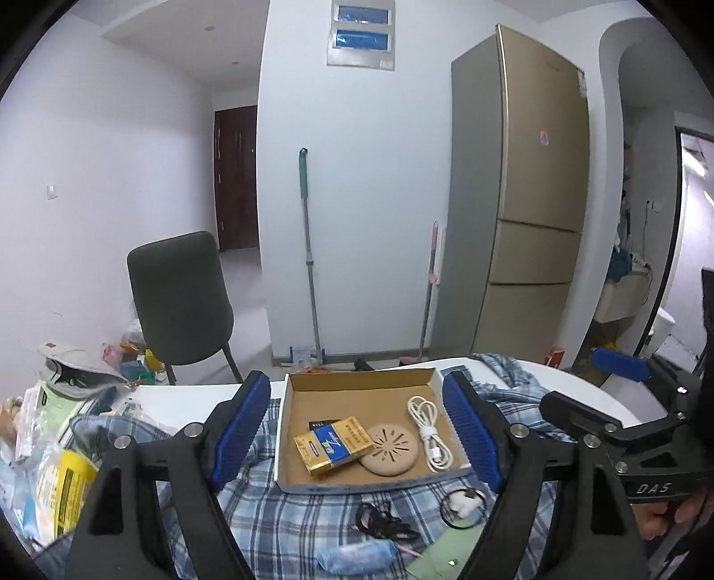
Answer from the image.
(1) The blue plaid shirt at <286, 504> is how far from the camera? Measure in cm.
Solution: 24.8 cm
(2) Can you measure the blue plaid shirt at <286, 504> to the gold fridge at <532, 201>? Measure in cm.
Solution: 112.2 cm
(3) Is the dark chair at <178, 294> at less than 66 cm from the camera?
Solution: No
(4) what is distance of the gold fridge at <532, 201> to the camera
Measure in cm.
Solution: 82.9 cm
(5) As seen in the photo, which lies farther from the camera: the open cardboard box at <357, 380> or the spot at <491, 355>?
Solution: The spot at <491, 355>
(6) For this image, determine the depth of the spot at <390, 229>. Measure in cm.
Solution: 133.3 cm
